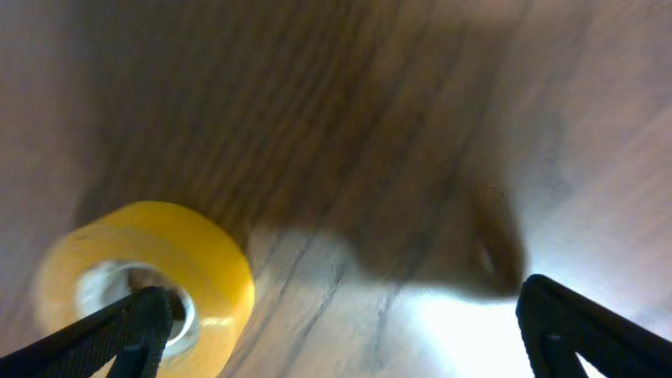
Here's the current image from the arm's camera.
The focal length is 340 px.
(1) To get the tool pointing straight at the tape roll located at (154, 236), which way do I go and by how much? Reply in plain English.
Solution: Shift it 4.5cm to the left and 2.4cm up.
